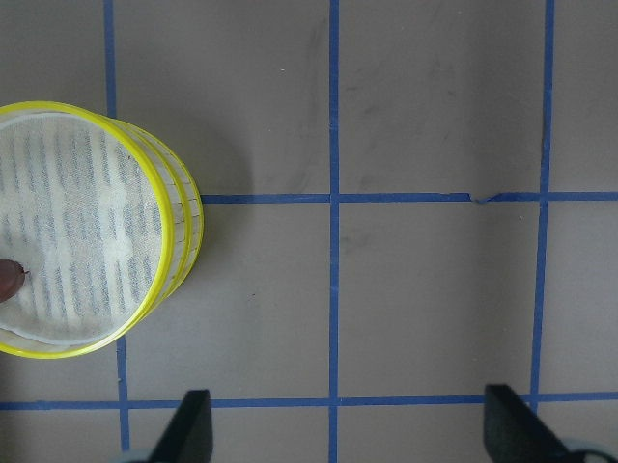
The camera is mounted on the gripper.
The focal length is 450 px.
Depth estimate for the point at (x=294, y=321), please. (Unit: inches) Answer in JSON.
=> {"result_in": 20.0}
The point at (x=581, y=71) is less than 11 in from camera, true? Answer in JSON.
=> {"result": false}
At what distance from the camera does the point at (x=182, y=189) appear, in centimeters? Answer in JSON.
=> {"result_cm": 42.9}
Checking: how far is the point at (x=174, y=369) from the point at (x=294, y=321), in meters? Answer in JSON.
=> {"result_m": 0.148}
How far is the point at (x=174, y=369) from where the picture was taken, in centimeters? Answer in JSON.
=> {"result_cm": 51.2}
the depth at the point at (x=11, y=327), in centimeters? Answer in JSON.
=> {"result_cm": 40.8}
